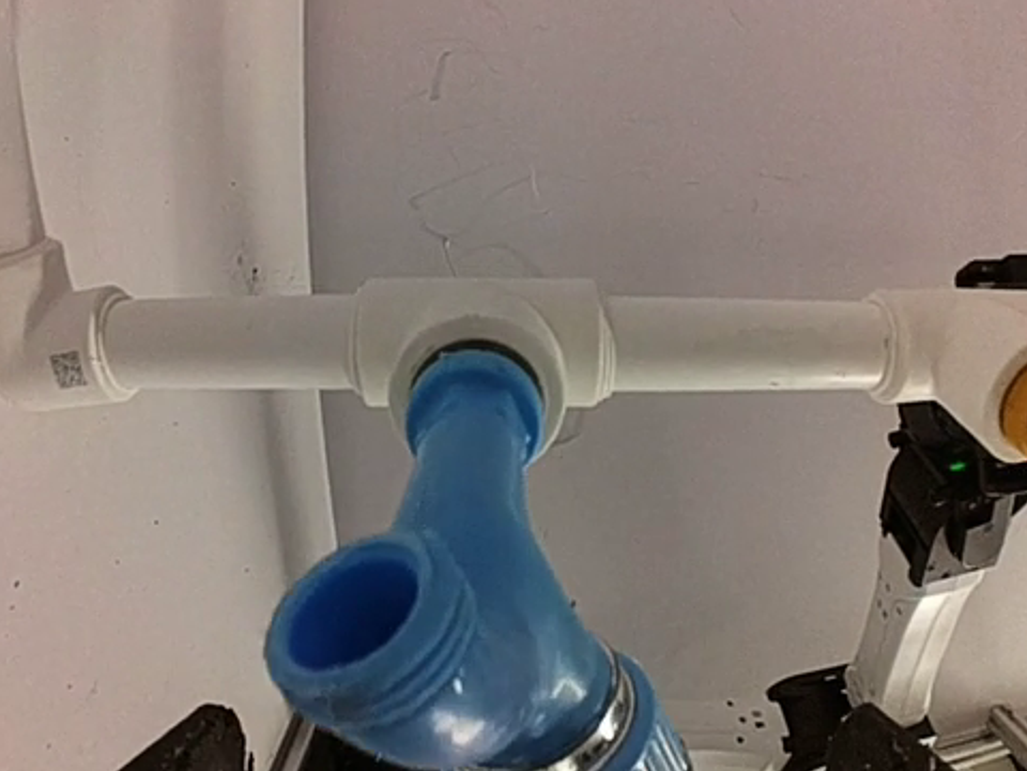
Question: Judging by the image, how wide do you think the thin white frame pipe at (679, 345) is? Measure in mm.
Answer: 24 millimetres.

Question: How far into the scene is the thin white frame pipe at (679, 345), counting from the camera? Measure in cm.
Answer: 18.3 centimetres.

